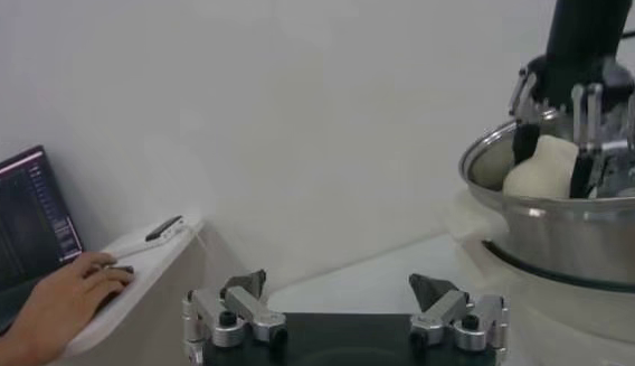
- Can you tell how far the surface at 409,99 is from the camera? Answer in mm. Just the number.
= 640
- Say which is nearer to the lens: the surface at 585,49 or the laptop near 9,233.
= surface at 585,49
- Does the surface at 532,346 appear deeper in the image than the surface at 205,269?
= no
